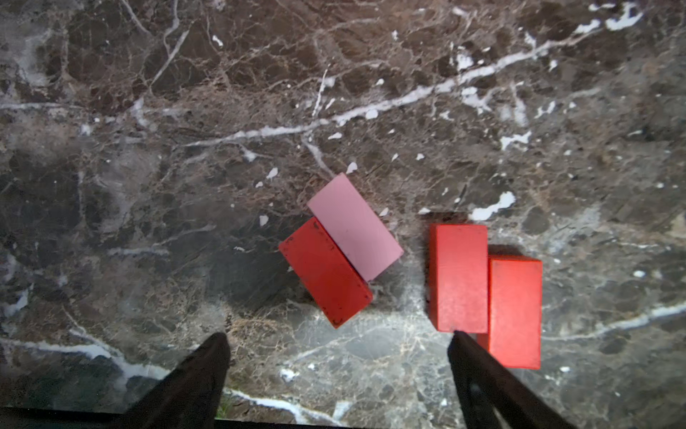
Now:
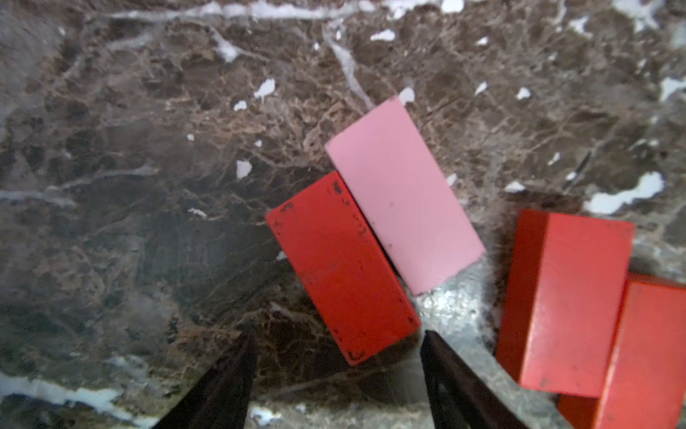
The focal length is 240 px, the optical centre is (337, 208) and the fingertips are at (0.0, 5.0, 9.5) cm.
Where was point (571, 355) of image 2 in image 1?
[464, 308]
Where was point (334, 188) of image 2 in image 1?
[314, 226]
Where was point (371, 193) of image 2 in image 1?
[334, 226]
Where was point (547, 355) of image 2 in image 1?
[450, 310]
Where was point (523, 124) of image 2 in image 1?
[423, 174]
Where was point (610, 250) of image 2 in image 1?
[475, 243]
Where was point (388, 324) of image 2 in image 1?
[354, 301]
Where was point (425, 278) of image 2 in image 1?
[371, 271]
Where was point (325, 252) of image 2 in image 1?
[313, 262]
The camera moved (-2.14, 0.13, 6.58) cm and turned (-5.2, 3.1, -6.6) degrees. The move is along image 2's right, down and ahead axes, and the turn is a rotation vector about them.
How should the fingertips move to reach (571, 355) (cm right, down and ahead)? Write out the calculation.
Match in image 1: (464, 308)
Lens distortion: small
Corrected for the turn = (464, 308) rotated by (5.2, -3.1, 6.6) degrees = (434, 293)
Parallax in x = 434 − 571 = -137 px
Pixels from centre = 434 − 337 = 97 px
Depth = (focal length × move right − pixels from centre × move ahead) / parallax = (240 × (-2.14) − 97 × 6.58) / (-137) = (-513.6 − 638.26) / (-137) = -1151.86 / (-137) = 8.4 cm
Right of the camera ≈ 8.2 cm
Down from the camera ≈ 4.8 cm
Offset = (right, down, depth) − fingertips = (8.2, 4.8, 8.4) − (0.0, 5.0, 9.5) = (8.2, -0.2, -1.1) cm
Would closing now pinch that exact spot? no
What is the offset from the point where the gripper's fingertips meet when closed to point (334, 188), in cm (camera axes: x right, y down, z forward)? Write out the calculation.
Match in image 1: (314, 226)
Lens distortion: small
Corrected for the turn = (314, 226) rotated by (5.2, -3.1, 6.6) degrees = (300, 201)
Parallax in x = 300 − 334 = -34 px
Pixels from centre = 300 − 337 = -37 px
Depth = (focal length × move right − pixels from centre × move ahead) / parallax = (240 × (-2.14) − (-37) × 6.58) / (-34) = (-513.6 − (-243.46)) / (-34) = -270.14 / (-34) = 7.9 cm
Right of the camera = (x − centre x) × depth / focal length = (334 − 337) × 7.9 / 240 = -0.1 cm
Down from the camera = (y − centre y) × depth / focal length = (188 − 208) × 7.9 / 240 = -0.7 cm
Offset = (right, down, depth) − fingertips = (-0.1, -0.7, 7.9) − (0.0, 5.0, 9.5) = (-0.1, -5.7, -1.6) cm
Would closing now pinch that exact spot? no
